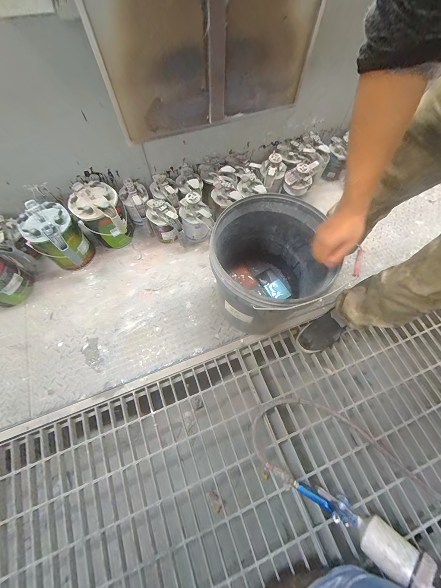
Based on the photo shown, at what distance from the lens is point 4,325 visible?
2.676 ft

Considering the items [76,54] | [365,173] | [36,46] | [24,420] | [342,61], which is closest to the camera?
[365,173]

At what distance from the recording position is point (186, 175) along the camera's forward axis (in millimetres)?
920

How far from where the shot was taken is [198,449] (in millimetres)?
905

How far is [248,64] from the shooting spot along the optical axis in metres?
0.68

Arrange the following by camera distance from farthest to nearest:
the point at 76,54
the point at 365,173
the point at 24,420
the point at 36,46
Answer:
the point at 24,420 → the point at 76,54 → the point at 36,46 → the point at 365,173

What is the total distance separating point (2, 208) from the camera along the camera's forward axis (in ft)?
2.73

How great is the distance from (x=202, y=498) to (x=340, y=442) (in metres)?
0.58

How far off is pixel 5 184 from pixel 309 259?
3.401 feet

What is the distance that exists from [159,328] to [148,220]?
1.426 ft

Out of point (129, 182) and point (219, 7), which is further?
point (129, 182)

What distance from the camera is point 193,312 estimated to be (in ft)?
2.87

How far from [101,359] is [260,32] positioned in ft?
3.63

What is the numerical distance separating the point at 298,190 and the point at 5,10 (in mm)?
937

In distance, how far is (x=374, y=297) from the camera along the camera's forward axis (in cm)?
62.5

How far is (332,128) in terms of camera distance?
1.08m

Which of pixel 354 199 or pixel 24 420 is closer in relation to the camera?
pixel 354 199

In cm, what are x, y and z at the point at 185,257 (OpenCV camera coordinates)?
(-14.8, -15.6, 96.1)

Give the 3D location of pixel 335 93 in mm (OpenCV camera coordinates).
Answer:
(469, -818, 922)

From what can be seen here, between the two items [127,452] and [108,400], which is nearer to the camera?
[108,400]

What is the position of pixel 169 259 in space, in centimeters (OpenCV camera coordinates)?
(-21.7, -14.6, 95.7)

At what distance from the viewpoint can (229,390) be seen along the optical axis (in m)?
0.94

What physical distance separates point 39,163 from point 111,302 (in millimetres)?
663
